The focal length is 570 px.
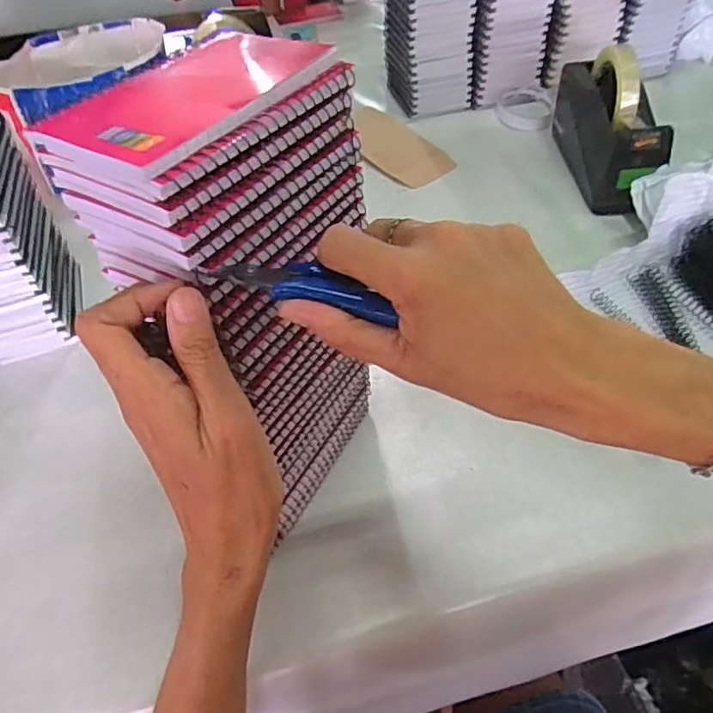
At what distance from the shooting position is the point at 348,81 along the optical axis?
0.28 m

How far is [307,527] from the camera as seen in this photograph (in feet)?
1.38

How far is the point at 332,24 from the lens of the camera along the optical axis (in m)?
1.05

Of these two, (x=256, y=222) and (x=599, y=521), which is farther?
(x=599, y=521)

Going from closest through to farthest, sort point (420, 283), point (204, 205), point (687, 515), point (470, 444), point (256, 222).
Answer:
point (420, 283) → point (204, 205) → point (256, 222) → point (687, 515) → point (470, 444)

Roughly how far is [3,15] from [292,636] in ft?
5.70

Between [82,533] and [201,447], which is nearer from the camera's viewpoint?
[201,447]

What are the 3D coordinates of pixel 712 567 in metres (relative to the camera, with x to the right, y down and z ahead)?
(0.261, 0.155, 0.417)

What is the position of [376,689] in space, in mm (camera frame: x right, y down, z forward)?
(14, 236, 403)

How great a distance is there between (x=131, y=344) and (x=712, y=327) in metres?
0.48

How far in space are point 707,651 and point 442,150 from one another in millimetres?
781

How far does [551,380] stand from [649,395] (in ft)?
0.12

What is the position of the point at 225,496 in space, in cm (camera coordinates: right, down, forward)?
(-5.6, 6.0, 24.4)

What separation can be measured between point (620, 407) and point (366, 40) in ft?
3.13

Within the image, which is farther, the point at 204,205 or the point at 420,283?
the point at 204,205

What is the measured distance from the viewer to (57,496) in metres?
0.45

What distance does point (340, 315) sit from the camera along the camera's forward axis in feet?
0.79

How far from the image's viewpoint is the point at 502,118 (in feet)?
2.54

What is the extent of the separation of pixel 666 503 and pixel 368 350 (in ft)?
0.94

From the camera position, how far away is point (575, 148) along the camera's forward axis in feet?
2.16

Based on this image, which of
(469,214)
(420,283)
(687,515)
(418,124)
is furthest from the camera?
(418,124)

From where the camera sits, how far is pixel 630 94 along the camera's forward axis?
0.59m

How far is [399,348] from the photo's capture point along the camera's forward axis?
0.789ft
